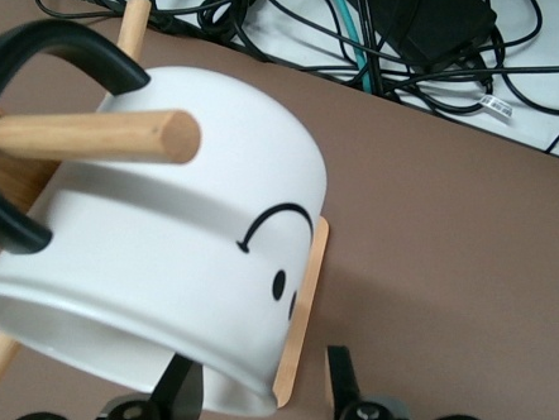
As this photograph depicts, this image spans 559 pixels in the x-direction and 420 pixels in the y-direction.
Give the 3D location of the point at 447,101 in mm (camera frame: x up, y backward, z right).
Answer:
(103, -459, 159)

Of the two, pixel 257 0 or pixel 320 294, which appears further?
pixel 257 0

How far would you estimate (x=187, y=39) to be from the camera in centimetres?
49.7

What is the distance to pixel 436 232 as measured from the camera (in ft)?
1.365

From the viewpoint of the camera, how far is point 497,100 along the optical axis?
0.438m

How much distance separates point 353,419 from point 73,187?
9.1cm

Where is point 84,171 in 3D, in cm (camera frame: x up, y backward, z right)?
(1.0, -13.2, -5.2)

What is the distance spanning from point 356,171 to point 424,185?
6.1cm

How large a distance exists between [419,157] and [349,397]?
1.123 feet

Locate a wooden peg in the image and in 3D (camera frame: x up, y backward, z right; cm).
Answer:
(92, 137), at (1.4, -9.2, -3.5)

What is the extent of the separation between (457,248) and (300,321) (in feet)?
0.478

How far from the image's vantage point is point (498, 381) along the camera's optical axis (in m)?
0.377

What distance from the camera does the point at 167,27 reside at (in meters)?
0.497

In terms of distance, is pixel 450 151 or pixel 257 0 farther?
pixel 257 0

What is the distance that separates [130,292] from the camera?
11.4 cm

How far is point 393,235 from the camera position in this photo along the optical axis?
419 millimetres

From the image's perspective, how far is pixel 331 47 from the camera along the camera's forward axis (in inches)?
19.23
